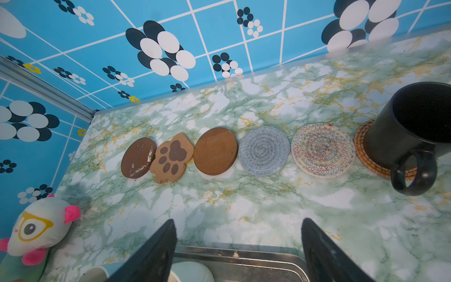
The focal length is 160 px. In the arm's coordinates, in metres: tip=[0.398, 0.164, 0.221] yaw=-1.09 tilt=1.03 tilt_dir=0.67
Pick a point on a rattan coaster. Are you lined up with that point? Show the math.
Rattan coaster: pixel (373, 166)
Where the gripper would land if lowered straight down: (271, 236)
Error right in the image ≈ 0.178 m
Error up in the image ≈ 0.093 m
Image right, in the arm's axes = (cos(yaw), sin(yaw)) = (cos(-1.09), sin(-1.09)) = (0.462, -0.887)
Image up, in the arm's axes = (-sin(yaw), cos(yaw)) = (0.887, 0.462)
Move = error right × image right + error up × image up = 0.178 × (0.462, -0.887) + 0.093 × (0.887, 0.462) = (0.165, -0.115) m
Target = tip + move = (0.398, 0.164) + (0.165, -0.115) = (0.563, 0.049) m
Length of the move = √(0.165² + (-0.115)²) = 0.201 m
Lined up (within 0.02 m)? 0.201 ≥ 0.02, so no
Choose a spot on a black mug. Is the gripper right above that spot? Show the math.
Black mug: pixel (407, 136)
Where the gripper would land if lowered straight down: (271, 236)
Error right in the image ≈ 0.181 m
Error up in the image ≈ 0.095 m
Image right, in the arm's axes = (cos(yaw), sin(yaw)) = (cos(-1.09), sin(-1.09)) = (0.462, -0.887)
Image up, in the arm's axes = (-sin(yaw), cos(yaw)) = (0.887, 0.462)
Move = error right × image right + error up × image up = 0.181 × (0.462, -0.887) + 0.095 × (0.887, 0.462) = (0.168, -0.117) m
Target = tip + move = (0.398, 0.164) + (0.168, -0.117) = (0.566, 0.047) m
Length of the move = √(0.168² + (-0.117)²) = 0.205 m
Lined up (within 0.02 m)? 0.205 ≥ 0.02, so no
